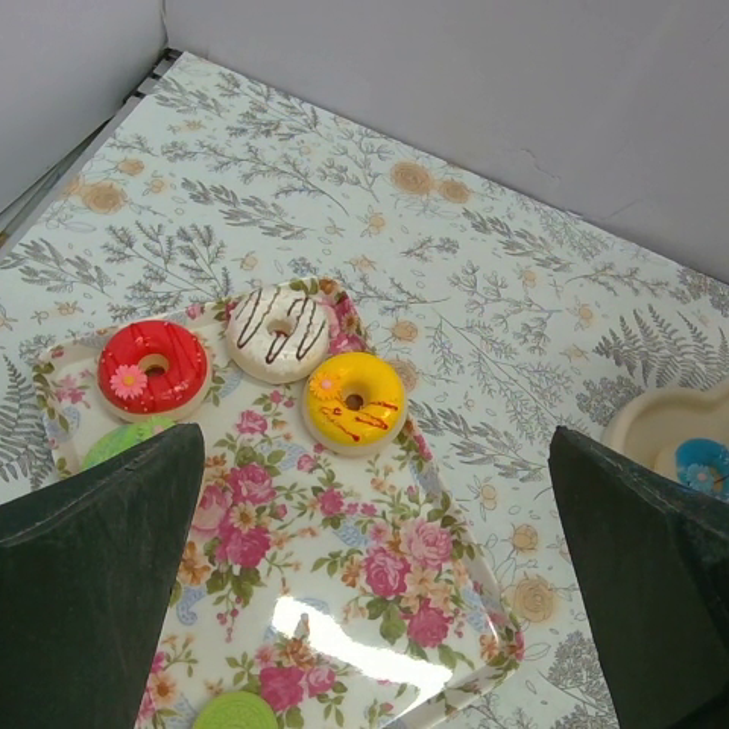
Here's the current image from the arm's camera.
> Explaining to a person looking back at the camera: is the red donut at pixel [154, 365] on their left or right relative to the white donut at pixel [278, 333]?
Right
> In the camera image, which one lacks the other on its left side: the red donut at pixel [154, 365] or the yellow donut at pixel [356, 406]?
The red donut
